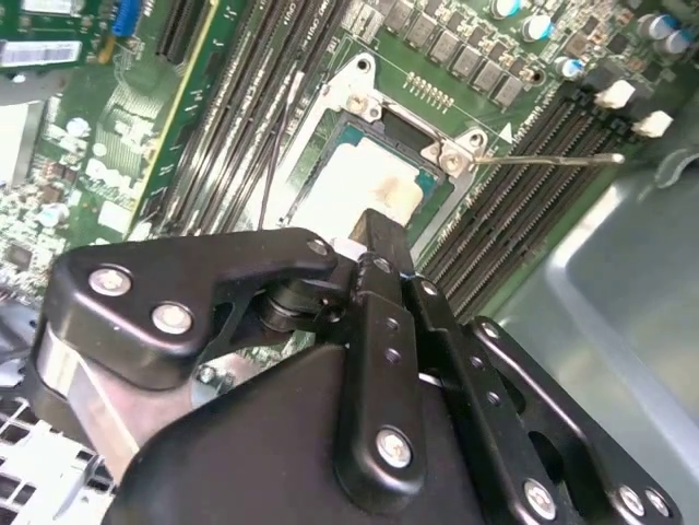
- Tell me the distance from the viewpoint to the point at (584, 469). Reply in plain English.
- In camera coordinates, the point at (584, 469) has a depth of 0.089 metres.
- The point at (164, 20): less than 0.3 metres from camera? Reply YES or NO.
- YES
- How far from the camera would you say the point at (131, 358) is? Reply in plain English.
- The distance between the lens and the point at (131, 358) is 0.064 metres.
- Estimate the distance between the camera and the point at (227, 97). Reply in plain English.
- Relative to the camera, the point at (227, 97) sits at a depth of 0.178 metres.
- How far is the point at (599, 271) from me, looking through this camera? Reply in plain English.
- The z-distance from the camera to the point at (599, 271) is 0.183 metres.
